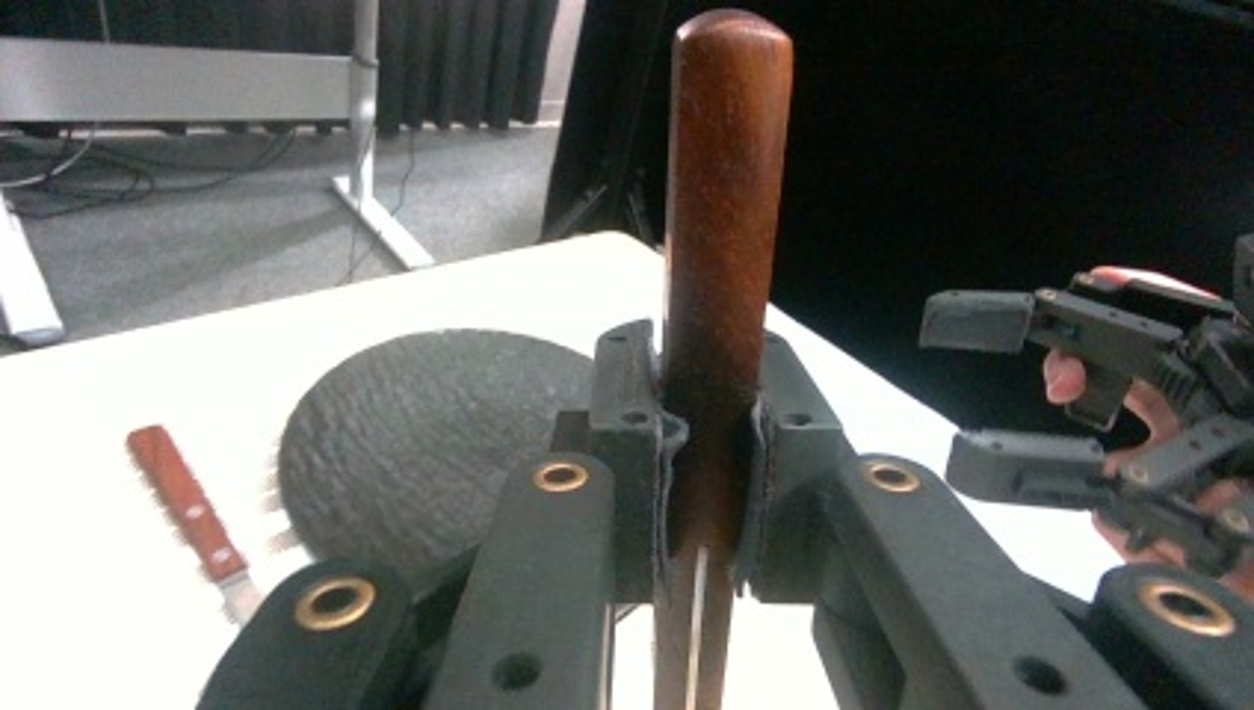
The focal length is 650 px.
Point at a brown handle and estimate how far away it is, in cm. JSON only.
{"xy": [734, 51], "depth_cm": 6.9}
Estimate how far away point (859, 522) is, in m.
0.065
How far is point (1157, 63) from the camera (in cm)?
72.8
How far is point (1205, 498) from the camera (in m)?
0.183
